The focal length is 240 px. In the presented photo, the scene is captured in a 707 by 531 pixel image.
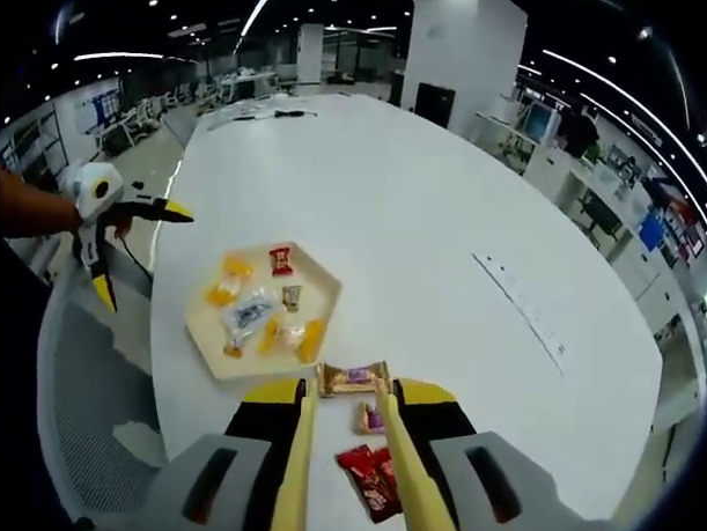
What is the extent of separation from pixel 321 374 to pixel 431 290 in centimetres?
21.1

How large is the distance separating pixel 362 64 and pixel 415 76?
3.223 metres

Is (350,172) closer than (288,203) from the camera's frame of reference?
No

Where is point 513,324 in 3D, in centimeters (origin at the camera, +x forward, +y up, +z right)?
(33.4, -9.6, 26.5)

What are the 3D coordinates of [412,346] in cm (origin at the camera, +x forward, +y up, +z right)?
(30.4, -10.7, 7.8)

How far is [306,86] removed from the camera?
4405mm

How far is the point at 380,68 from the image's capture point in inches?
168.71

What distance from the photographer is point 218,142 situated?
749 mm

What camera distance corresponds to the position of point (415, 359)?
0.960 feet

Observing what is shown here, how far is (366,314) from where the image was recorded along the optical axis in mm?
333

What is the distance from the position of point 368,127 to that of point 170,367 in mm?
1010

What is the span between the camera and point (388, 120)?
101.9cm

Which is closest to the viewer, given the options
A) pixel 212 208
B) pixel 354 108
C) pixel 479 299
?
pixel 479 299

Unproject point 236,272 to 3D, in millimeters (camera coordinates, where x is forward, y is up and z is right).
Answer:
(334, -10, -174)

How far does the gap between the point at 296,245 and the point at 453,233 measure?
1.024 ft

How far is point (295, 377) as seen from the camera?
264 mm

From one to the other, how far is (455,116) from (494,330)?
2.739 m

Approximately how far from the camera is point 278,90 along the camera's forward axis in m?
4.099

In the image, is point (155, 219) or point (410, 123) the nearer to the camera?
point (155, 219)

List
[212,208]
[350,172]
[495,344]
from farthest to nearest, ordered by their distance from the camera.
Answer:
[350,172], [212,208], [495,344]

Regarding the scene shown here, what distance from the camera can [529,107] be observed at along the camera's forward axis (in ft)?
4.720

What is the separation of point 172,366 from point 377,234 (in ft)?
1.323

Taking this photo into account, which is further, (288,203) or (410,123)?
(410,123)
